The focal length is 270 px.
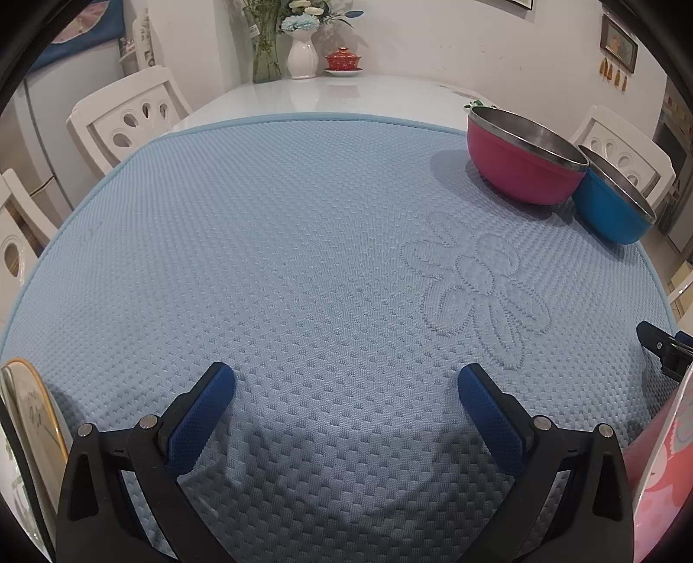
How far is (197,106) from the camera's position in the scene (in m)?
0.522

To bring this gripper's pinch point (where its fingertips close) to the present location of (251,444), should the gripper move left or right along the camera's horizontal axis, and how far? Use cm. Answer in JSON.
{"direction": "left", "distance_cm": 3.5}

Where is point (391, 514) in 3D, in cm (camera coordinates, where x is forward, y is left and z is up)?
(6.9, -1.8, -8.2)

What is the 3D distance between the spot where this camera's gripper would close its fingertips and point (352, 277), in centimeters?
4.1

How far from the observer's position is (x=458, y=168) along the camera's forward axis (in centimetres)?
20.7

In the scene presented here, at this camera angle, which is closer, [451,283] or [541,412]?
[541,412]

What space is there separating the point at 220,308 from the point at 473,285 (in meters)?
0.132

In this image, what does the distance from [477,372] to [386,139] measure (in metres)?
0.238

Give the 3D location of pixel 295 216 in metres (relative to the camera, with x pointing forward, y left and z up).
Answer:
(0.161, 0.031, 0.046)

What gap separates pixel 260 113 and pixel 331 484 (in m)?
0.453

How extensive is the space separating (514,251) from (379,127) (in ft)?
0.673

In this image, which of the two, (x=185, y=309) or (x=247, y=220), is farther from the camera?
(x=247, y=220)

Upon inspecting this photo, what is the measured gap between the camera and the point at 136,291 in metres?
0.127

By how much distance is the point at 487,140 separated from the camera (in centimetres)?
15.5

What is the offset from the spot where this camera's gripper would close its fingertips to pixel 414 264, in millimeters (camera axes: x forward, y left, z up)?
(8, -38, 48)

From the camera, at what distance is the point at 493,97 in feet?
2.001

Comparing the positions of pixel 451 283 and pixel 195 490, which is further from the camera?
pixel 451 283

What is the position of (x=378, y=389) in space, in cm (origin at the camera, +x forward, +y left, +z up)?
(10.0, -1.4, -4.0)

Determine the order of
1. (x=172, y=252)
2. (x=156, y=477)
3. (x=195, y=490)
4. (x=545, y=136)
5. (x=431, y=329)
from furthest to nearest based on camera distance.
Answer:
(x=545, y=136) → (x=172, y=252) → (x=431, y=329) → (x=195, y=490) → (x=156, y=477)

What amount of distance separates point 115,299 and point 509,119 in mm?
360

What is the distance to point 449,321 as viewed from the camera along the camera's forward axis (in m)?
0.117

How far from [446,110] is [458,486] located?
51.7 cm

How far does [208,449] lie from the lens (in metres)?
0.082

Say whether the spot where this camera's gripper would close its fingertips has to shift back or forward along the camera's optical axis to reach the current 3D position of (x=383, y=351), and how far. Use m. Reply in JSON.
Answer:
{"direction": "back", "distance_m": 0.021}

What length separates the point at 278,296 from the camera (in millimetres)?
126

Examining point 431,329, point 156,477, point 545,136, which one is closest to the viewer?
point 156,477

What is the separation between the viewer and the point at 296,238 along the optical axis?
0.490ft
